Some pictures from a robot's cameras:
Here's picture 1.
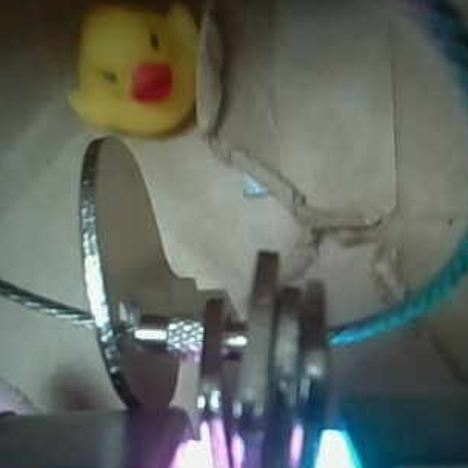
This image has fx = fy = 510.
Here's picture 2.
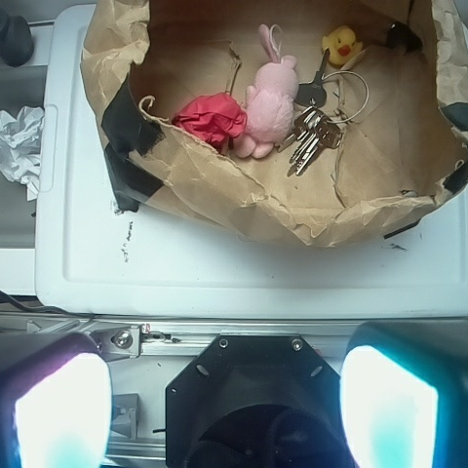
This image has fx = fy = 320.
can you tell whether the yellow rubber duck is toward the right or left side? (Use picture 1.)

Left

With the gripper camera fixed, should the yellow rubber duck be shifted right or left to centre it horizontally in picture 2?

Left

